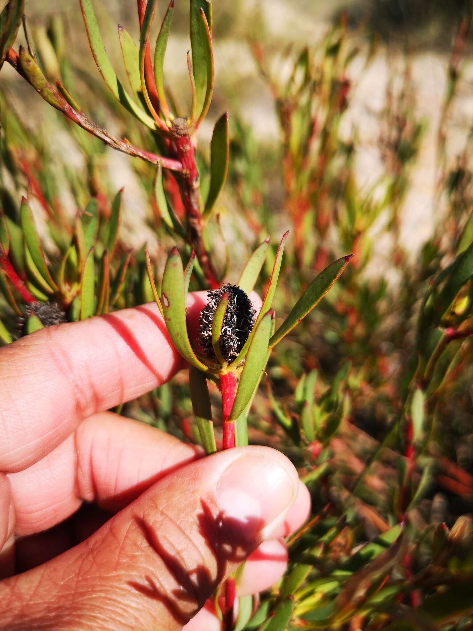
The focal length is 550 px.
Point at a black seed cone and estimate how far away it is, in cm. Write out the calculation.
Location: (230, 323)
Opposite edges: (215, 358), (236, 286)
Size in the image = √((236 - 215)² + (358 - 286)²) = 75 px
Real size ≈ 1.5 cm
Distance from the camera = focal length · real size / size in the image = 550 · 1.5 / 75 = 11.0 cm
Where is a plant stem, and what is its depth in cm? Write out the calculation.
Location: (192, 199)
Opposite edges: (178, 119), (211, 287)
Size in the image = √((211 - 178)² + (287 - 119)²) = 171 px
Real size ≈ 3.4 cm
Distance from the camera = focal length · real size / size in the image = 550 · 3.4 / 171 = 10.9 cm
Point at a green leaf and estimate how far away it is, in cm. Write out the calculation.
Location: (266, 297)
Opposite edges: (237, 365), (287, 230)
Size in the image = √((287 - 237)² + (365 - 230)²) = 144 px
Real size ≈ 2.3 cm
Distance from the camera = focal length · real size / size in the image = 550 · 2.3 / 144 = 8.8 cm
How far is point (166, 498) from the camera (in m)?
0.128
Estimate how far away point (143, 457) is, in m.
0.161
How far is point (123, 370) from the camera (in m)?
0.152
